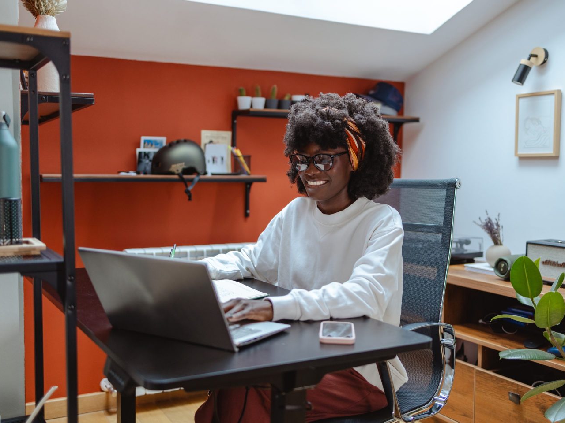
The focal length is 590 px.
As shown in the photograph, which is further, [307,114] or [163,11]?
[163,11]

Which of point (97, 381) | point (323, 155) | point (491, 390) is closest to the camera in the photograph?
point (323, 155)

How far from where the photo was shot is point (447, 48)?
11.0 feet

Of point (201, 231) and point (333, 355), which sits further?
point (201, 231)

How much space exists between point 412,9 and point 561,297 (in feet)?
5.86

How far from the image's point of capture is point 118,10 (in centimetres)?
264

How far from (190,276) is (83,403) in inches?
91.0

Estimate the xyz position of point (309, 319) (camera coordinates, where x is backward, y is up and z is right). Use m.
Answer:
(-1.31, -0.24, 0.06)

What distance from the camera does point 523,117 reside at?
2.93 metres

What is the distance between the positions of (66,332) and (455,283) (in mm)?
2061

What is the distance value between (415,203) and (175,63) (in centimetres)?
174

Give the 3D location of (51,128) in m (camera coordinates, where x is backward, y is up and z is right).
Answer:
(-2.84, 0.40, -1.12)

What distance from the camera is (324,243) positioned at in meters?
1.81

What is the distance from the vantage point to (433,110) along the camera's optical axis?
11.6 ft

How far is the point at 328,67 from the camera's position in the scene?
340 cm

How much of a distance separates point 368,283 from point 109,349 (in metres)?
0.63

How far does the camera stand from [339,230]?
180cm

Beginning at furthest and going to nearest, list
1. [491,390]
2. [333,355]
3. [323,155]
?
[491,390], [323,155], [333,355]

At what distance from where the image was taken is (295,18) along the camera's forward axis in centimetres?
289

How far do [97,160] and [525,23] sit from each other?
225 centimetres

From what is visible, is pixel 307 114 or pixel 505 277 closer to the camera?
pixel 307 114

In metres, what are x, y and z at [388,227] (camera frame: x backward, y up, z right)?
(-1.61, -0.04, 0.29)

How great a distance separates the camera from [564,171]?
2.74m
